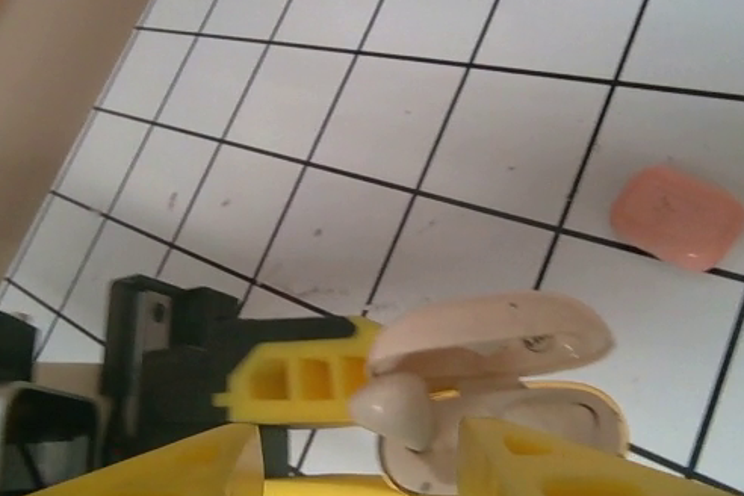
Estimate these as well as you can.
Judged by actual dimensions rather than image size, the smaller of the pink block at column 669, row 213 and the earbud is the earbud.
Which way the earbud moves to reach the pink block at column 669, row 213, left or right in the image: right.
versus the earbud, the pink block at column 669, row 213 in camera depth: farther
For the earbud versus the tile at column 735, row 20 in the camera frame, the vertical direction is down.
